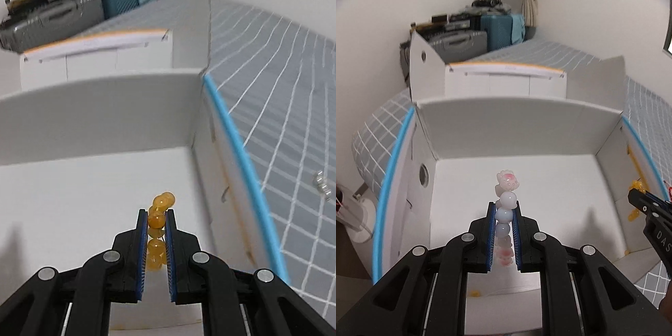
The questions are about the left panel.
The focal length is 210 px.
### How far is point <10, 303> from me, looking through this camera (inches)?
Point <10, 303> sits about 1.6 in away.

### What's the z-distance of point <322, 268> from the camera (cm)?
I'd estimate 18.6 cm.

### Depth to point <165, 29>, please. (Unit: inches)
The depth is 14.6 in.

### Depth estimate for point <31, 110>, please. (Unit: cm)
It's about 19.5 cm away.

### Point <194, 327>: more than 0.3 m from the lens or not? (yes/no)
no

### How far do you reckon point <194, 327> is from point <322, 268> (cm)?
That's roughly 17.2 cm.

